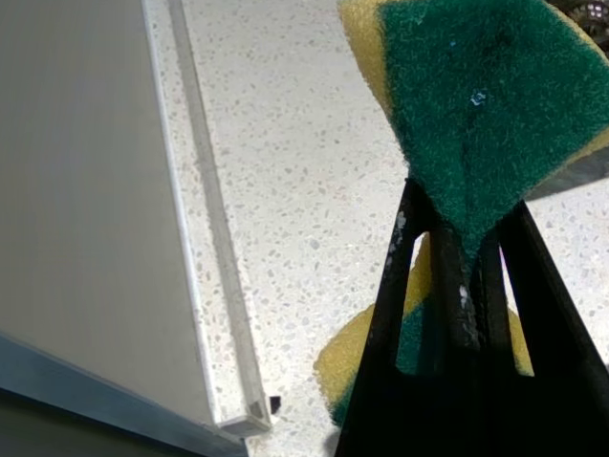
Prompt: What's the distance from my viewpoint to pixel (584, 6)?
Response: Close to 674 millimeters.

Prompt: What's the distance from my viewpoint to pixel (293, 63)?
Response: Close to 375 millimeters.

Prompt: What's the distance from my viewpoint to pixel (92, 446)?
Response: Close to 236 millimeters.

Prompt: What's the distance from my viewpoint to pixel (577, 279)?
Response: Close to 304 millimeters.

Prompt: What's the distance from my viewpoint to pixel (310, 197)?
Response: Close to 337 millimeters.

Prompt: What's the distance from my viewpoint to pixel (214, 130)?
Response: Close to 360 millimeters.

